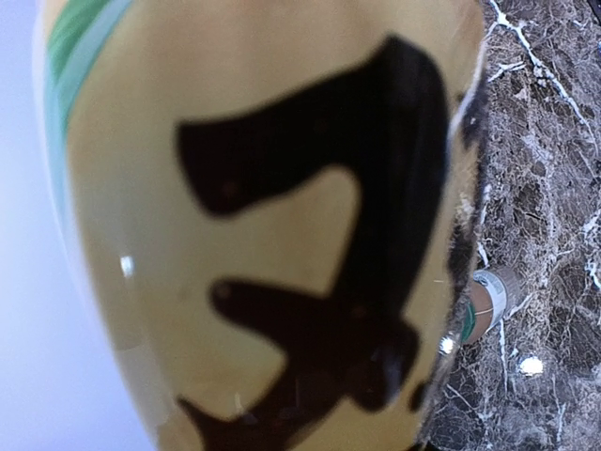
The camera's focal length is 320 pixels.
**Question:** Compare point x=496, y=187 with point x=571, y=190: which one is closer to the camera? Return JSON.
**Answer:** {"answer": "point x=571, y=190"}

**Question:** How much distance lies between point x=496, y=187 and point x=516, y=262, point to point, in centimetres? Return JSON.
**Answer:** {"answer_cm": 8}

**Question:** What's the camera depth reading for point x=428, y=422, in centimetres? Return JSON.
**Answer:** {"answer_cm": 33}

